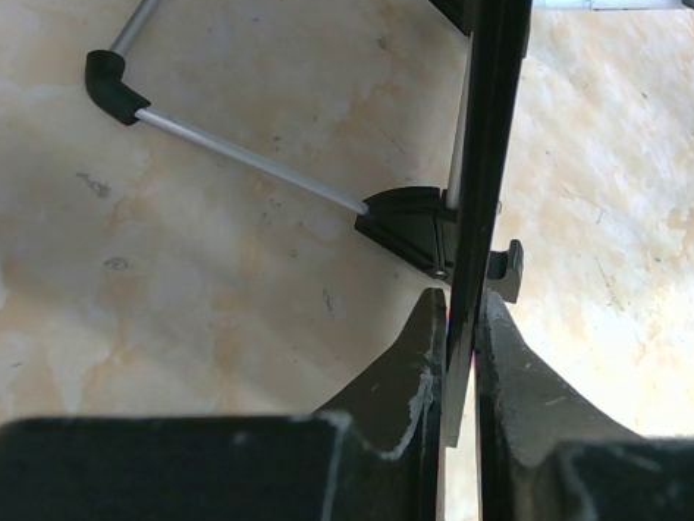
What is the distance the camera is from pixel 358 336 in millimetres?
232

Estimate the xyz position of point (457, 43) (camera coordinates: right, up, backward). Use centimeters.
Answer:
(5.9, 11.7, -33.1)

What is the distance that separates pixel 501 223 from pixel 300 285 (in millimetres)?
115

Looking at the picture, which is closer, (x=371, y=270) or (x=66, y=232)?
(x=66, y=232)

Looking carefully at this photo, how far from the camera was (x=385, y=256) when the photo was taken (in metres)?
0.252

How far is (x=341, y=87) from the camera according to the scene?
0.899 feet

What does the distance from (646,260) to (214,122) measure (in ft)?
0.840

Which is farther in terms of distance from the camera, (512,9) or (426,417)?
(426,417)

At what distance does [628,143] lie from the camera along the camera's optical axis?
1.299 feet

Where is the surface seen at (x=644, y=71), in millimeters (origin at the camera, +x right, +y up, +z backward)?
(233, 149, -460)

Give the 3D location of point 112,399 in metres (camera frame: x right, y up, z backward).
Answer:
(-0.061, -0.037, -0.185)

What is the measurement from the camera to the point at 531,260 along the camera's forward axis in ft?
0.978

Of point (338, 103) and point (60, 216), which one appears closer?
point (60, 216)

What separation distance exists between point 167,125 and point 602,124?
28.1 centimetres

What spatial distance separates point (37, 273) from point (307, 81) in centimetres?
12.7

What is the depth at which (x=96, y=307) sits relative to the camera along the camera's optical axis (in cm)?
19.2

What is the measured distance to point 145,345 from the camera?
19.5 centimetres

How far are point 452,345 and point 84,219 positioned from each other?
12.9 centimetres

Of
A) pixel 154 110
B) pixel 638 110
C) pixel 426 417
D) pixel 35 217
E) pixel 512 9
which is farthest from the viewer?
pixel 638 110

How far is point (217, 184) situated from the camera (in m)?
0.226

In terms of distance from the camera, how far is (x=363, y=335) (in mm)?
233

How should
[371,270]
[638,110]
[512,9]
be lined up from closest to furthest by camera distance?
[512,9], [371,270], [638,110]
